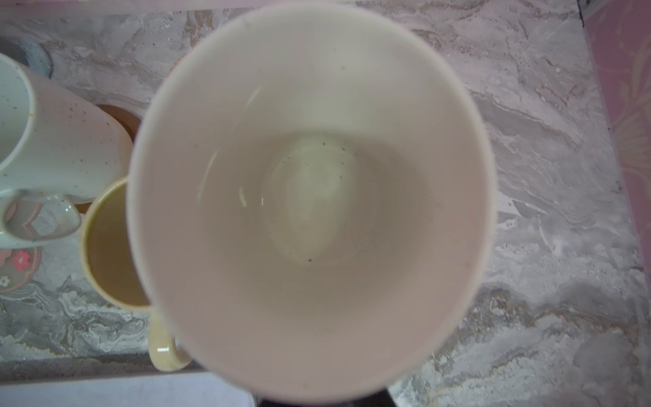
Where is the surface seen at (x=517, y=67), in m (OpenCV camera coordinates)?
(0.228, -0.146, 0.274)

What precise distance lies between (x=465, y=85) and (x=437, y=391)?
1.014ft

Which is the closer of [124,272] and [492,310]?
[124,272]

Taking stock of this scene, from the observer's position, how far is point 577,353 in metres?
0.231

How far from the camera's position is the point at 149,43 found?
26.9 centimetres

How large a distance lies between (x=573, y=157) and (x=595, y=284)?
0.129m

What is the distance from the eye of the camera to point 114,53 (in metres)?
0.266

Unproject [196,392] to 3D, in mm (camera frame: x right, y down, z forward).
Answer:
(-124, 172, 216)

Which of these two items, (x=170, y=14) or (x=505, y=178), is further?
(x=170, y=14)

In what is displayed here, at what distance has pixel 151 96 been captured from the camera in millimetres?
260

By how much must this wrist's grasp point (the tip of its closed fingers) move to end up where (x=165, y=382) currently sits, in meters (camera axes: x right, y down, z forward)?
(-0.153, 0.113, 0.122)

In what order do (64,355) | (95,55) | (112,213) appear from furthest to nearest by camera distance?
(95,55), (64,355), (112,213)

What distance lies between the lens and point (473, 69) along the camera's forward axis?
0.272m

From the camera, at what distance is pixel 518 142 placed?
0.261m

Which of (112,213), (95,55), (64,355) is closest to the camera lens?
(112,213)

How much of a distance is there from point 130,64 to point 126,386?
0.317 m

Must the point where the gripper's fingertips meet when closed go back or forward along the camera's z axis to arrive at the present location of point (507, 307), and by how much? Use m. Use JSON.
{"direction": "forward", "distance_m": 0.141}

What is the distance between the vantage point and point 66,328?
0.737 ft

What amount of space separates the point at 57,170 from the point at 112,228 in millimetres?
61

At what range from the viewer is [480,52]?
276 millimetres

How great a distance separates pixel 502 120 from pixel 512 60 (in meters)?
0.075

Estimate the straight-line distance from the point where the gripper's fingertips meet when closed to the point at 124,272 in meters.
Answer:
0.157

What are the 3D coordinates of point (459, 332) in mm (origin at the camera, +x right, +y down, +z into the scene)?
(134, 127, 232)

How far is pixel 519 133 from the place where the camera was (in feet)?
0.859

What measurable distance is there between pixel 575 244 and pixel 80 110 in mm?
477

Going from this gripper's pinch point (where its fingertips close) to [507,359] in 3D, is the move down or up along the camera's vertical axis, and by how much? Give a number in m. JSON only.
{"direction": "down", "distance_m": 0.100}
